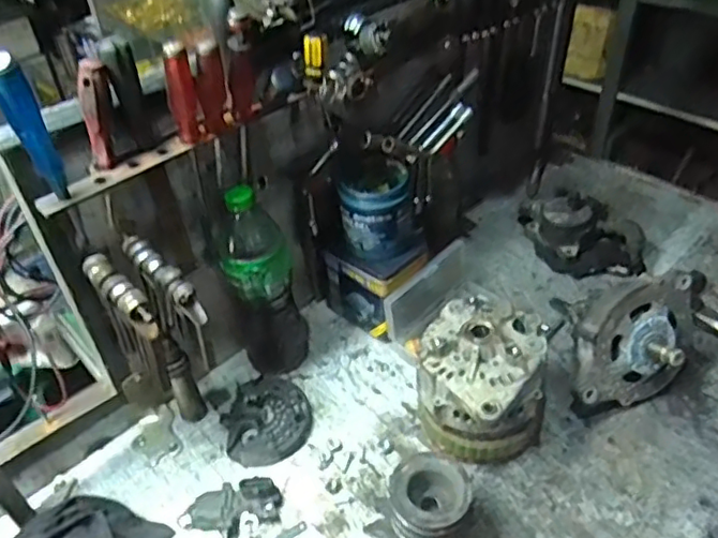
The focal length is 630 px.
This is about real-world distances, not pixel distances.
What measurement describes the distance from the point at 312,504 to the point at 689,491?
1.352 ft

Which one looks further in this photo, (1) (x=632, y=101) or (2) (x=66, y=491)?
(1) (x=632, y=101)

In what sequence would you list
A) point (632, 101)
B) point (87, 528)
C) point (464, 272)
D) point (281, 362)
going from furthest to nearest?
point (632, 101)
point (464, 272)
point (281, 362)
point (87, 528)

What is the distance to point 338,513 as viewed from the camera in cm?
68.0

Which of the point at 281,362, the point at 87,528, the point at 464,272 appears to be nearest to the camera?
the point at 87,528

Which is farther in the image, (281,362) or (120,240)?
(281,362)

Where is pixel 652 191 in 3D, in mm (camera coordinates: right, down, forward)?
(507, -134, 1085)

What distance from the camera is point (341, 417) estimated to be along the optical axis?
772 mm

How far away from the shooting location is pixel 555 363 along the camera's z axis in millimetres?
814

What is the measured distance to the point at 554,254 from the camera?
95.1 cm

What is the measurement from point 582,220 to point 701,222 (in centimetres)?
26.3

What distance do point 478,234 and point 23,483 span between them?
72.5cm

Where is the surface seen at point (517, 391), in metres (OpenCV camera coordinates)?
(0.160, 0.124, 0.635)

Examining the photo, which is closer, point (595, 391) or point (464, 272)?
point (595, 391)

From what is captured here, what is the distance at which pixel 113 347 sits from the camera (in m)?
0.696

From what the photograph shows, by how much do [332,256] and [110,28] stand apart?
75.5cm

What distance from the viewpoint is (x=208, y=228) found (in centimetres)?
69.0

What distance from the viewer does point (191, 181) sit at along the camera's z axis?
659 millimetres

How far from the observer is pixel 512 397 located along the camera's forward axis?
2.052 ft

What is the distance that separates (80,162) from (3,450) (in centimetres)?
32.8

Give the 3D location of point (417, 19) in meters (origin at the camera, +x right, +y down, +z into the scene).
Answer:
(0.071, -0.302, 0.761)

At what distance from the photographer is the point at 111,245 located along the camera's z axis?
2.061ft

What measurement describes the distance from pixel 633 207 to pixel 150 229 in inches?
31.04
